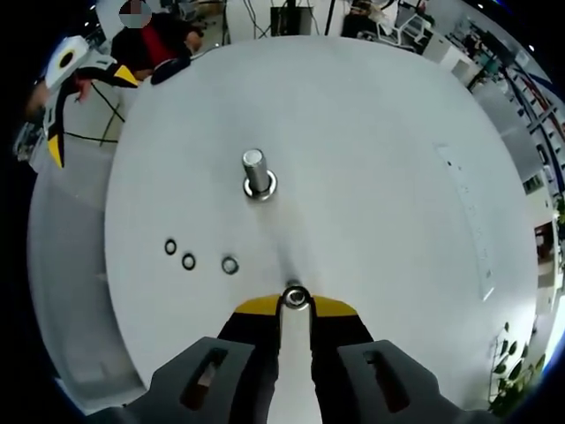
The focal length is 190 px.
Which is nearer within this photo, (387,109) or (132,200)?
(132,200)

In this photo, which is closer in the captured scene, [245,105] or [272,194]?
[272,194]

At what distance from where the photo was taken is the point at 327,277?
7.21 inches

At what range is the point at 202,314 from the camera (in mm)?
168

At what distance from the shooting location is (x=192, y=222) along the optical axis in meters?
0.195

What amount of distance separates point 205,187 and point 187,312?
5.79 inches

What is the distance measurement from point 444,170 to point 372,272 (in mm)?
224

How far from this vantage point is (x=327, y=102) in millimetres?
250

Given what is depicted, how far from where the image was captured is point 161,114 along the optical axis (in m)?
0.245

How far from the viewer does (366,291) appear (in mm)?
179

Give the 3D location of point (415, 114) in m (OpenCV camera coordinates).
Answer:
(0.244, -0.197, 0.260)

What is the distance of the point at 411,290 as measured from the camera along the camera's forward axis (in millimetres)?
179

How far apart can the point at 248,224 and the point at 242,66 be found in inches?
12.83

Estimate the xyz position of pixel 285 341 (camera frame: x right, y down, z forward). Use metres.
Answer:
(-0.003, 0.130, 0.164)

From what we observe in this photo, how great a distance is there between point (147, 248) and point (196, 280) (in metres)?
0.082

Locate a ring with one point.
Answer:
(259, 189)

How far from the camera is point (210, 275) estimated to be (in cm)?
18.0

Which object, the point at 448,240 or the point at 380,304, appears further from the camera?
the point at 448,240
